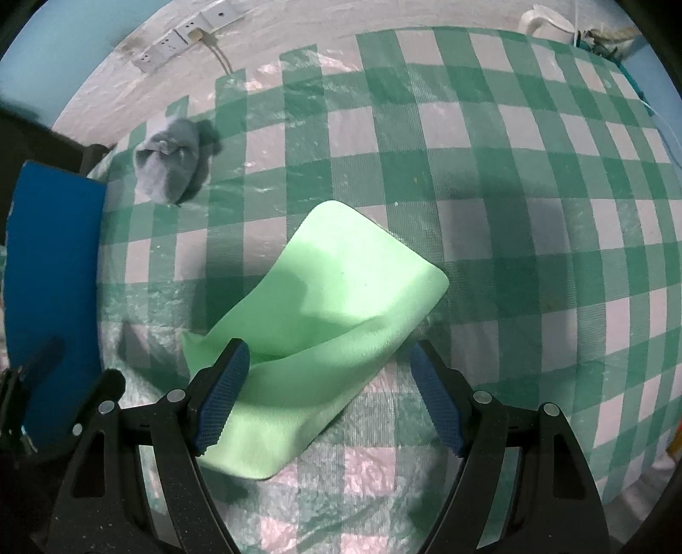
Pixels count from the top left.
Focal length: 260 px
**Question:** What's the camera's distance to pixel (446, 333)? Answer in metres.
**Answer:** 0.128

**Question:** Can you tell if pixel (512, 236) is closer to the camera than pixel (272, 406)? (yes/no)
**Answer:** no

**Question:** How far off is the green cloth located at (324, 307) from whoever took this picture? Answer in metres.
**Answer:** 0.145

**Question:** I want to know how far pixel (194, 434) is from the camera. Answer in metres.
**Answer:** 0.060

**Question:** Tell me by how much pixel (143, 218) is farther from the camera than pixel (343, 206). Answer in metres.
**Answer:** 0.031

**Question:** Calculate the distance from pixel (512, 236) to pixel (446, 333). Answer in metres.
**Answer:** 0.068

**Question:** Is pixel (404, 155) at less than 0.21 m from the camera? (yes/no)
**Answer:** yes

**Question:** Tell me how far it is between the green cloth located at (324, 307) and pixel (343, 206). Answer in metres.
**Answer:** 0.059

